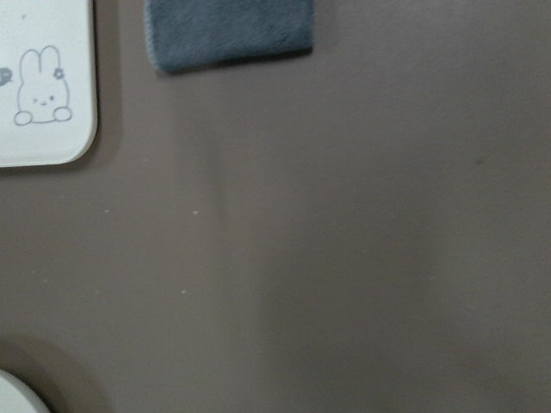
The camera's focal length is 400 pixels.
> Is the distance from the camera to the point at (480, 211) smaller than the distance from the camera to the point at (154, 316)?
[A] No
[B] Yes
[B]
